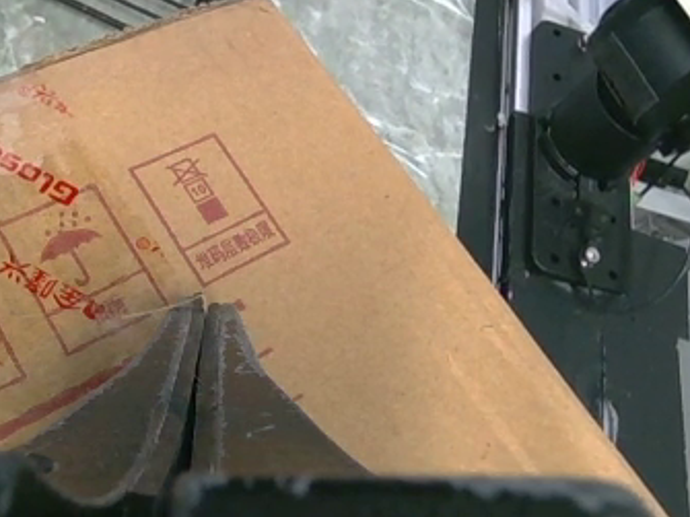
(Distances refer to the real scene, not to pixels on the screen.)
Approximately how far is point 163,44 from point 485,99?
1.351ft

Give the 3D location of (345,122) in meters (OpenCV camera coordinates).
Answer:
(0.000, -0.030, 0.180)

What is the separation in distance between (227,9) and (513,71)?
1.364 feet

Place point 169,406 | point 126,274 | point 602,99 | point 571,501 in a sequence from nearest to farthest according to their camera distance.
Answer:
point 571,501
point 169,406
point 126,274
point 602,99

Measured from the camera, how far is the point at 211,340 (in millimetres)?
120

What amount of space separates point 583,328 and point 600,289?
0.027 metres

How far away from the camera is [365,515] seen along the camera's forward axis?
33mm

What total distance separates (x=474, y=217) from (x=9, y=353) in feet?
1.336

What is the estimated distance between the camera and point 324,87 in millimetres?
182

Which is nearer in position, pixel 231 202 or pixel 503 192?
pixel 231 202

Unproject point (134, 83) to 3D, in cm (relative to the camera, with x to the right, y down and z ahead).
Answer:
(-4.5, -3.7, 16.6)

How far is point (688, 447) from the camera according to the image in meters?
0.500

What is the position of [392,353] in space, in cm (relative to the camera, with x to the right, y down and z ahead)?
(0.9, 1.9, 16.2)

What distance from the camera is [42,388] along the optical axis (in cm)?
13.5

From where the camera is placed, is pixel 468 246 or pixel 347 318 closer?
pixel 347 318

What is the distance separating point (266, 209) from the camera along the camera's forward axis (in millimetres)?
165

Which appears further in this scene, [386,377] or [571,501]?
[386,377]

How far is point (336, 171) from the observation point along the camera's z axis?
0.174 metres

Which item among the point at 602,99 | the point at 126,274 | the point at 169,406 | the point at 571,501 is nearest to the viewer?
the point at 571,501

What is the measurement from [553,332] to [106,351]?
0.389 meters

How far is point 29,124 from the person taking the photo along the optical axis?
0.154m

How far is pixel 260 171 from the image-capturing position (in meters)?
0.168
